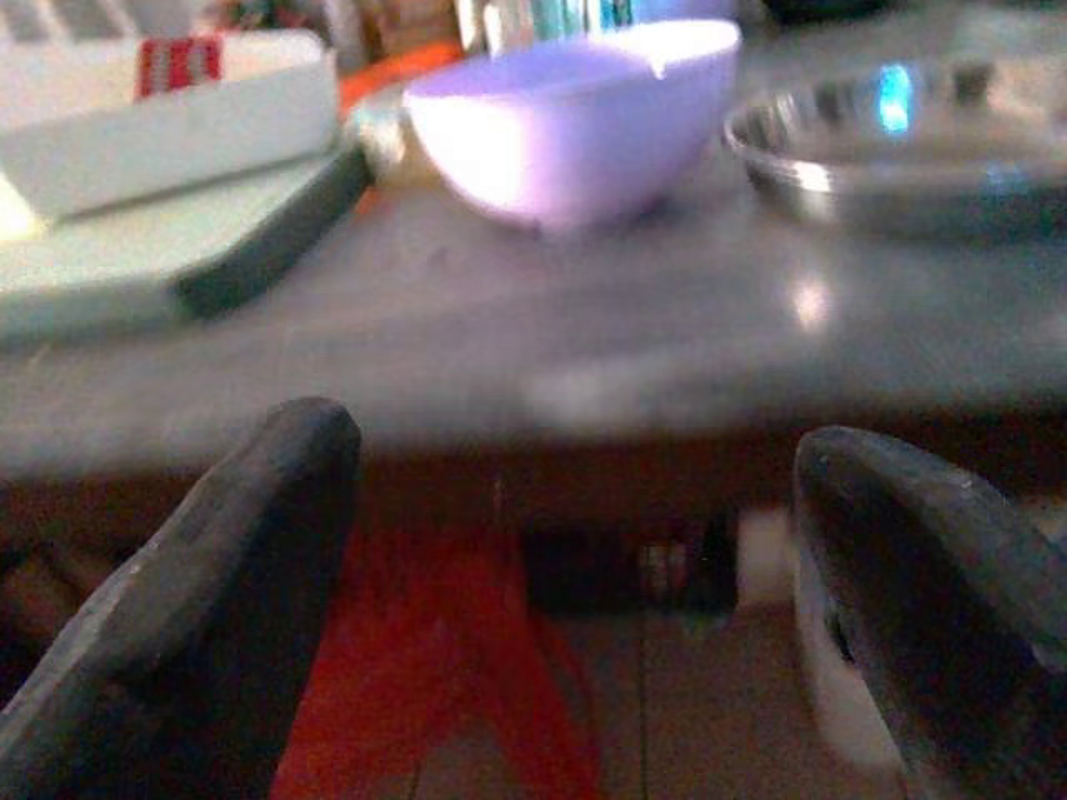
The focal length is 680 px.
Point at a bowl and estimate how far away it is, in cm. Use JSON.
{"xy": [564, 134], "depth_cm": 22.3}
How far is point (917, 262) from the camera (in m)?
0.209
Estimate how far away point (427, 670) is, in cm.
46.8
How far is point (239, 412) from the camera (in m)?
0.204
